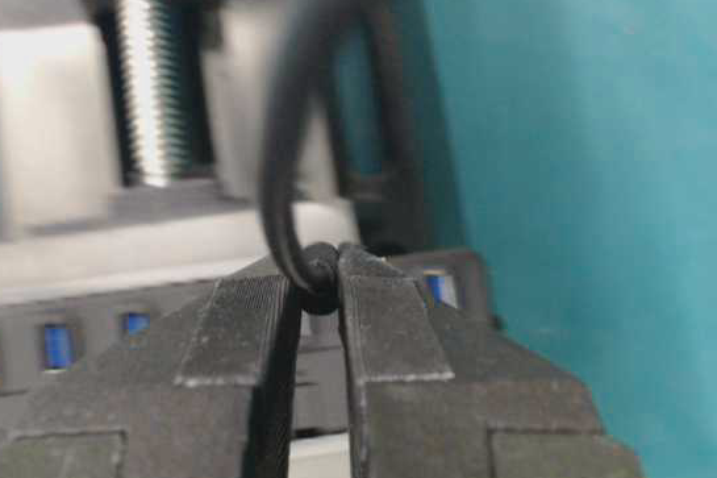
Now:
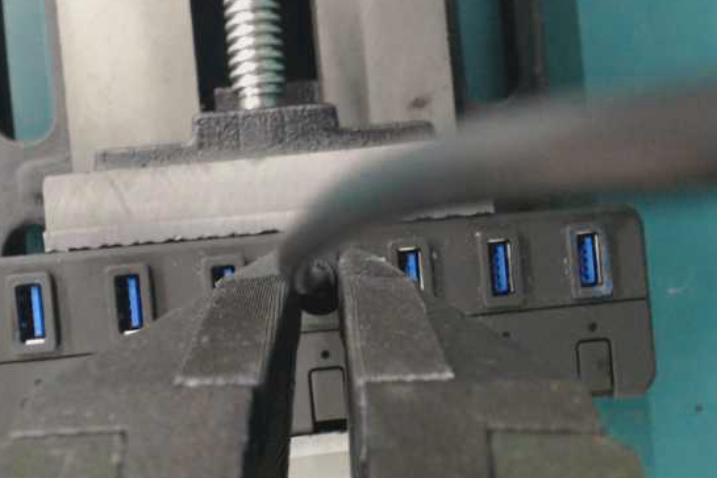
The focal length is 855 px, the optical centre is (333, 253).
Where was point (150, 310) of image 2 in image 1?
[73, 353]
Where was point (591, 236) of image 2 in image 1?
[441, 276]
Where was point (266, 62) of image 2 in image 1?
[171, 148]
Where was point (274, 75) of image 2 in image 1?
[179, 159]
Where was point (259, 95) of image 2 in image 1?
[166, 175]
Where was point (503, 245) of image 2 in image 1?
hidden
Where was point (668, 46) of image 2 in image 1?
[521, 126]
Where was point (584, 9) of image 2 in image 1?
[448, 99]
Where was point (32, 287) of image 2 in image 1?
out of view
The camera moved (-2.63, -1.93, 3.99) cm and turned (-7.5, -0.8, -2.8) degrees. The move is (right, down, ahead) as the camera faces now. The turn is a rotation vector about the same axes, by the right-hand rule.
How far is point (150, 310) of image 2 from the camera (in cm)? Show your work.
In image 1: (73, 353)
Lens distortion: small
Corrected for the turn = (73, 353) rotated by (7.5, 0.8, 2.8) degrees = (86, 228)
Shift in y = 228 − 310 = -82 px
Pixels from centre = 228 − 253 = -25 px
Depth = (focal length × move down − pixels from centre × move ahead) / shift = (855 × (-1.93) − (-25) × 3.99) / (-82) = (-1650.15 − (-99.75)) / (-82) = -1550.4 / (-82) = 18.9 cm
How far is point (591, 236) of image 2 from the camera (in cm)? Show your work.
In image 1: (441, 276)
Lens distortion: small
Corrected for the turn = (441, 276) rotated by (7.5, 0.8, 2.8) degrees = (455, 169)
Shift in x = 455 − 591 = -136 px
Pixels from centre = 455 − 333 = 122 px
Depth = (focal length × move right − pixels from centre × move ahead) / shift = (855 × (-2.63) − 122 × 3.99) / (-136) = (-2248.65 − 486.78) / (-136) = -2735.43 / (-136) = 20.1 cm
